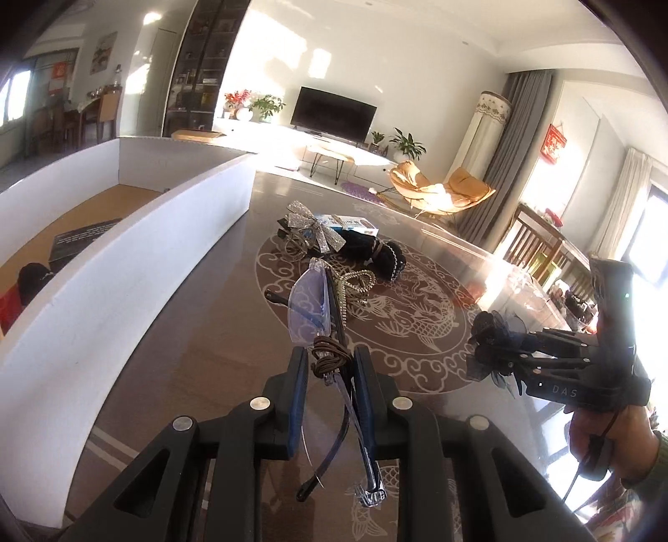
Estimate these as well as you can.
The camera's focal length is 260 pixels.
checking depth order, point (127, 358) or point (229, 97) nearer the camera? Comparing point (127, 358) and point (229, 97), the smaller distance from the camera belongs to point (127, 358).
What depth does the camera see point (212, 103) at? As far as I can tell, point (212, 103) is 8 feet from the camera.
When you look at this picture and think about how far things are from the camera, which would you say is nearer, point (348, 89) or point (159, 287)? In the comparison between point (348, 89) and point (159, 287), the closer to the camera is point (159, 287).
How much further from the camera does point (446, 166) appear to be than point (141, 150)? The difference in camera distance, point (446, 166) minus point (141, 150), is 8 feet.
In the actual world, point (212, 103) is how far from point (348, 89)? Point (212, 103) and point (348, 89) sit about 5 feet from each other.
